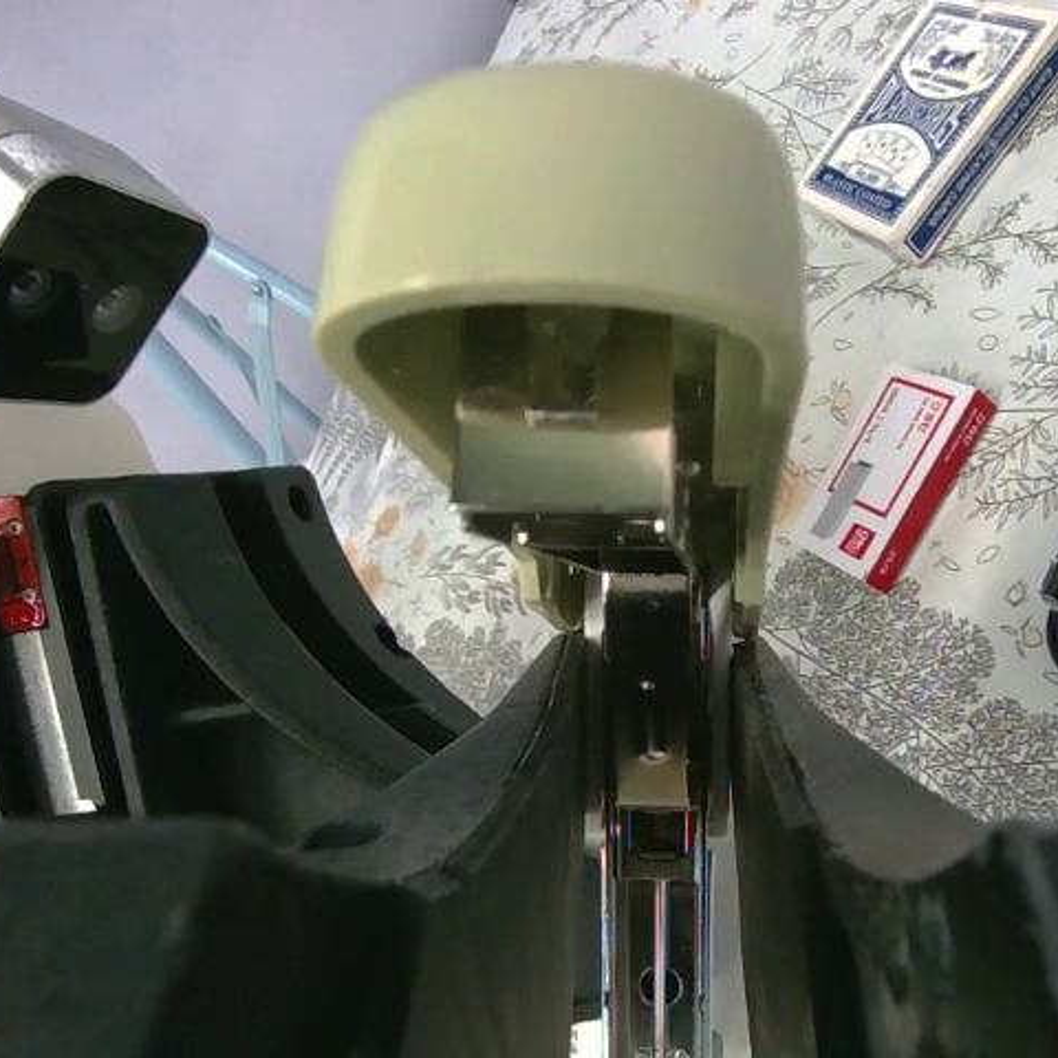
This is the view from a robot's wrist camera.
Query: Check whether the small red-and-white cardboard box near [860, 527] measures more than 2.4 cm from side to side. (yes/no)
Result: yes
Query: wondering how long the small red-and-white cardboard box near [860, 527] is
Give it in cm.
Result: 6.6 cm
Query: The small red-and-white cardboard box near [860, 527] — depth, in cm?
Result: 29.8 cm
